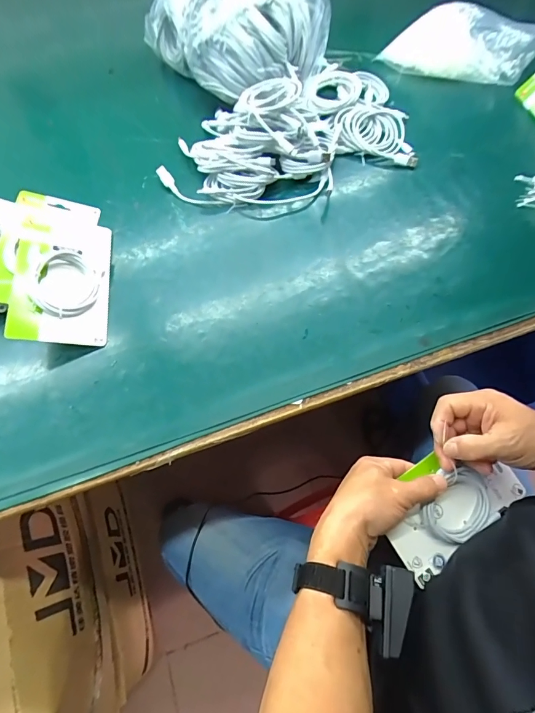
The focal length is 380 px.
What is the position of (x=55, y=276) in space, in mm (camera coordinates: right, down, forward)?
(-253, -94, 447)

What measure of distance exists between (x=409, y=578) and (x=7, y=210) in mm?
630

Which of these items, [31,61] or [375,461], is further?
[31,61]

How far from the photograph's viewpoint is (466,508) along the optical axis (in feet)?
1.346

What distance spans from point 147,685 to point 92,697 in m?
0.449

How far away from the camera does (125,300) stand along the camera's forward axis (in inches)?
18.64

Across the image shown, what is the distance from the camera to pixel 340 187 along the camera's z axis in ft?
1.790

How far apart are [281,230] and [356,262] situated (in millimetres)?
116

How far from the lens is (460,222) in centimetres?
53.5

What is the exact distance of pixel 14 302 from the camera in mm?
412

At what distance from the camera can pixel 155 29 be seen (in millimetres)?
647

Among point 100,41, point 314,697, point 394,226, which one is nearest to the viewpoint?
point 314,697

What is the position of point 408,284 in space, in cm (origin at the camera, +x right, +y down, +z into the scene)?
(17.8, -9.1, 47.7)

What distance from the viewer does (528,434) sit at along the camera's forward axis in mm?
355

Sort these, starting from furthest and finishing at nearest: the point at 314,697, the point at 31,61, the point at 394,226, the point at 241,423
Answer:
1. the point at 31,61
2. the point at 394,226
3. the point at 241,423
4. the point at 314,697

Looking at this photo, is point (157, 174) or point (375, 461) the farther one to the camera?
point (157, 174)

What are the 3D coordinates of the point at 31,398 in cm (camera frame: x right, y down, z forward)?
(-26.0, 4.6, 41.0)

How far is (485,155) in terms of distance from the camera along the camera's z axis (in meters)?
0.614

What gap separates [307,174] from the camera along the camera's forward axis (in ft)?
1.829

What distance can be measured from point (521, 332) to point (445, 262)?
0.125 metres

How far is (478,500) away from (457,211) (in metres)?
0.397

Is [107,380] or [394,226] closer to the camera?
[107,380]

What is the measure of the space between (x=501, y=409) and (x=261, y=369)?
247mm
